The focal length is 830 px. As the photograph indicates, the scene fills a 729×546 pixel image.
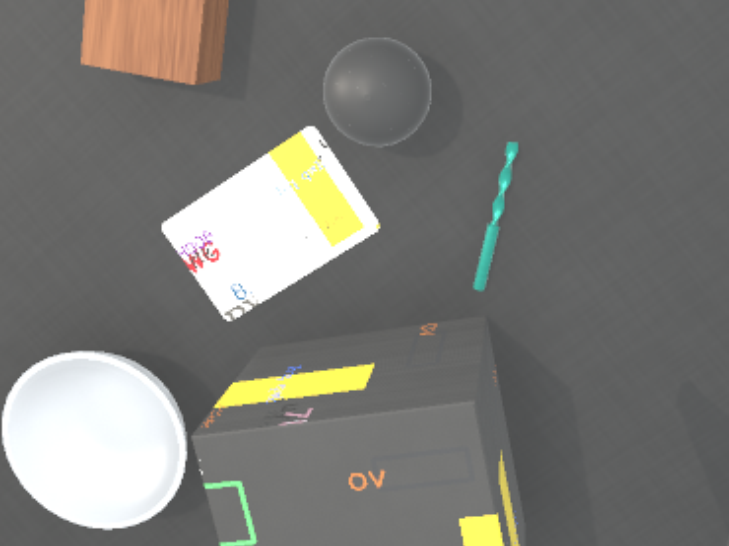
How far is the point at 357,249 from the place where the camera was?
367mm

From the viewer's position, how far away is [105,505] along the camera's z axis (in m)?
0.408

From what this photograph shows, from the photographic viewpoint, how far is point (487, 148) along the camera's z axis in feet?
1.124

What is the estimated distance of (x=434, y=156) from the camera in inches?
13.69

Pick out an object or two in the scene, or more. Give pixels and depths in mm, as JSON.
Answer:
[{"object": "ball", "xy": [377, 91], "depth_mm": 302}, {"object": "box", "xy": [371, 501], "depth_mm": 306}, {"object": "bowl", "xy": [95, 438], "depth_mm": 416}, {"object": "card", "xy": [270, 223], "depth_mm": 370}]

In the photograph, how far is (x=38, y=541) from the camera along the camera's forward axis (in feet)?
1.462

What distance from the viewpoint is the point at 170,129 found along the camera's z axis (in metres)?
0.366

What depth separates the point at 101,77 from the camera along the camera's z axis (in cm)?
36.5

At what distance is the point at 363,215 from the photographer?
361mm
